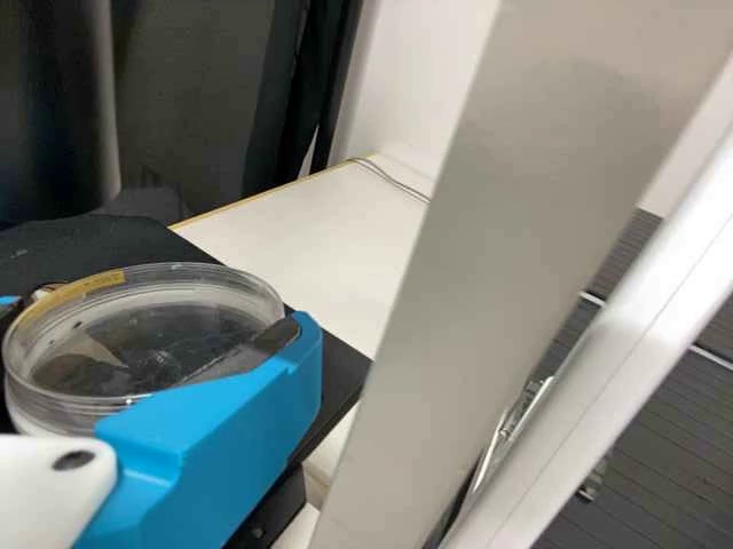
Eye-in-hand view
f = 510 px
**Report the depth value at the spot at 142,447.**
8.0 cm

